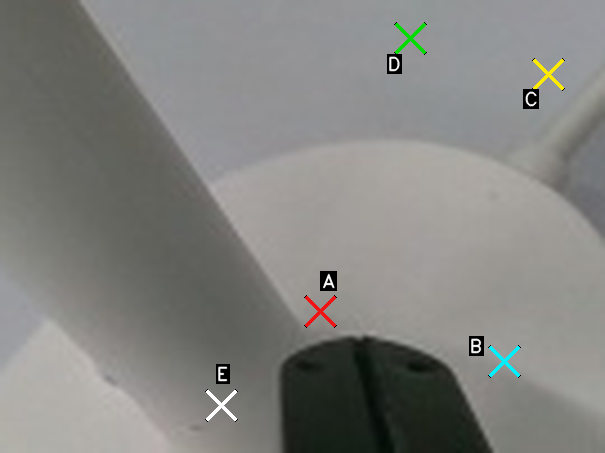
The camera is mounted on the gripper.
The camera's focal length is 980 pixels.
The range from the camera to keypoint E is 10.0 cm.
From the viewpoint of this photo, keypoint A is 13.9 cm away.
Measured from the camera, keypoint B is 12.2 cm away.
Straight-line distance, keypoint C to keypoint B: 8.8 cm.
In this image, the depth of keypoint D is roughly 21.8 cm.
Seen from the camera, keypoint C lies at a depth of 19.4 cm.
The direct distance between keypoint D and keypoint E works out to 13.5 cm.
